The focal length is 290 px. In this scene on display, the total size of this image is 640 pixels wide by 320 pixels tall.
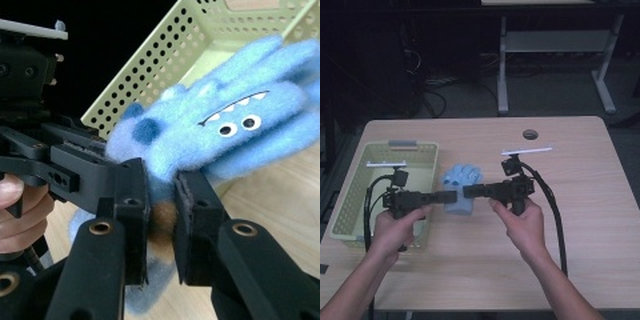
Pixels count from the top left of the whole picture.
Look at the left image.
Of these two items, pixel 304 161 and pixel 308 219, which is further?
pixel 304 161

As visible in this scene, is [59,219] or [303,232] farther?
[59,219]

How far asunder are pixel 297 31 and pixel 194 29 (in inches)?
7.75

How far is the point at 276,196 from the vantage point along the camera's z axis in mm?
263

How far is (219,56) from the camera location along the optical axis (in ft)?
1.36

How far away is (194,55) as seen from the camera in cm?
43.4

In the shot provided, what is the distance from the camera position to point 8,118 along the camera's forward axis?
0.17m

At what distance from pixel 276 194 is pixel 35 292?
245 mm

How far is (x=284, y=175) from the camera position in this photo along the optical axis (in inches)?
10.58

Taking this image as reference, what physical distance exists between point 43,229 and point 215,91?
17.5 cm

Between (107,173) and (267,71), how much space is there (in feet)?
0.23

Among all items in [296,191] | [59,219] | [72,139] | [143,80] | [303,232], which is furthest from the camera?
[59,219]

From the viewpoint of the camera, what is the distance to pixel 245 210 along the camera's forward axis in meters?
0.27

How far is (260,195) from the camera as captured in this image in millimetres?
272

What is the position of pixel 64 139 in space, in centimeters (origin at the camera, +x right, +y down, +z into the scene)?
(-6.1, -1.3, 17.9)

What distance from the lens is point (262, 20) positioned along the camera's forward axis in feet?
1.12

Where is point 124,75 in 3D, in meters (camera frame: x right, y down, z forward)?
(-0.049, -0.116, 0.393)
